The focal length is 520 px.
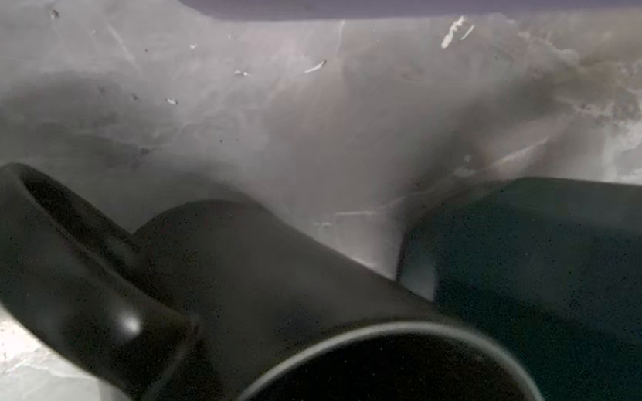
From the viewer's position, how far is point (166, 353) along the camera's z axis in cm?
8.6

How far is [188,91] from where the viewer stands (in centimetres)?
15.7

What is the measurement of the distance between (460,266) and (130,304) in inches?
4.63

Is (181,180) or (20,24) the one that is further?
(181,180)

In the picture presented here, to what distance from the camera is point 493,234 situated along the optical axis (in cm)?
17.2

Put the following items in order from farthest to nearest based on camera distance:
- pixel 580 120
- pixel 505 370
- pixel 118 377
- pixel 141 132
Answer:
1. pixel 580 120
2. pixel 141 132
3. pixel 505 370
4. pixel 118 377

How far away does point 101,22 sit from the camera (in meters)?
0.141

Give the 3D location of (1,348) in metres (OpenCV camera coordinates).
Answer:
(-0.099, 0.043, 0.141)

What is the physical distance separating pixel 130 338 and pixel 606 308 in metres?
0.108

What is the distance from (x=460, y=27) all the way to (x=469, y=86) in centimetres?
2.0

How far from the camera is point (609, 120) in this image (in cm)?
24.5

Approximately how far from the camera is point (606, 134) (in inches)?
9.69

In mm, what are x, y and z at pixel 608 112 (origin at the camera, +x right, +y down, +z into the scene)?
(109, -32, 244)

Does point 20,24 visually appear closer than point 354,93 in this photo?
Yes

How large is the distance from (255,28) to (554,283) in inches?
4.17

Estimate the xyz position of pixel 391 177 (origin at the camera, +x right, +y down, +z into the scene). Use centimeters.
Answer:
(2.2, -0.7, 19.9)

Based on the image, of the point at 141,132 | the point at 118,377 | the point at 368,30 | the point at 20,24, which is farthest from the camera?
the point at 368,30

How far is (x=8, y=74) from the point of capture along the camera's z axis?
130 mm

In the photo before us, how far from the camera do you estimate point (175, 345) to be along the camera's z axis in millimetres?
87

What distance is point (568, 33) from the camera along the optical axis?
226 mm

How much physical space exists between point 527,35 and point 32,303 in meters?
0.197

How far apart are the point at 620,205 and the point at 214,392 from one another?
0.396 ft

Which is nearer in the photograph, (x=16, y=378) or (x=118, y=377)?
(x=118, y=377)
